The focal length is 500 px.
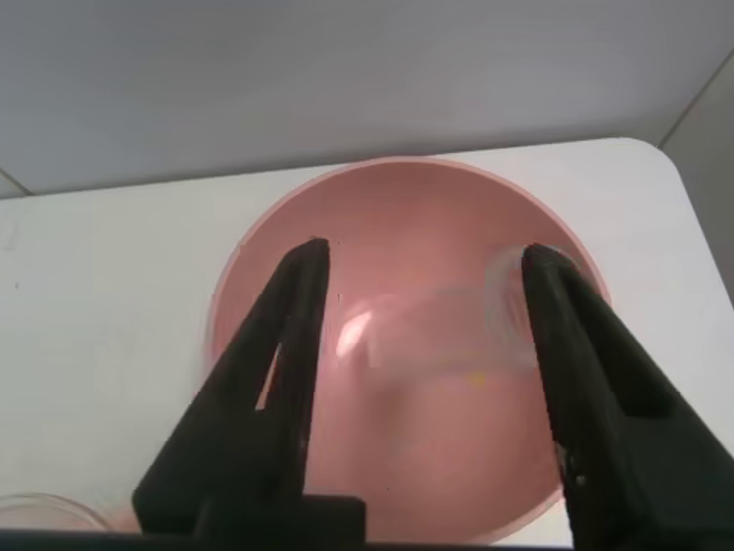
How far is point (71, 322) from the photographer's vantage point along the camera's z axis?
0.267m

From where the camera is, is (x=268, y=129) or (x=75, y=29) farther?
(x=268, y=129)

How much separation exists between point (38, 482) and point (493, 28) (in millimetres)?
298

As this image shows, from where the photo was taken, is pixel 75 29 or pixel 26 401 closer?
pixel 75 29

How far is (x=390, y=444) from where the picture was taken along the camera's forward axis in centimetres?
21.9

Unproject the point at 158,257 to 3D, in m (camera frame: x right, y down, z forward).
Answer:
(-0.116, -0.010, 0.280)

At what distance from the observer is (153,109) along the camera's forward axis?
24.8 cm

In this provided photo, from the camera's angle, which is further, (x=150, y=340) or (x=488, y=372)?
(x=150, y=340)

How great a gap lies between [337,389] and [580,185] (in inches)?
7.15

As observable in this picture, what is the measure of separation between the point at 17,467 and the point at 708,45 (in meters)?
0.398

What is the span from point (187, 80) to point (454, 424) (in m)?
0.201

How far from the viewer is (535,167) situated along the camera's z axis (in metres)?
0.291

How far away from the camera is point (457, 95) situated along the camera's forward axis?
0.854ft

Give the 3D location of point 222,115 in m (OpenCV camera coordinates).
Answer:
(-0.074, -0.082, 0.257)

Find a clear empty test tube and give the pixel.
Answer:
[471, 325]

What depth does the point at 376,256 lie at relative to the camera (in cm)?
23.9

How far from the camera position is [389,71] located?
0.241 m

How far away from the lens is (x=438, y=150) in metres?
0.299
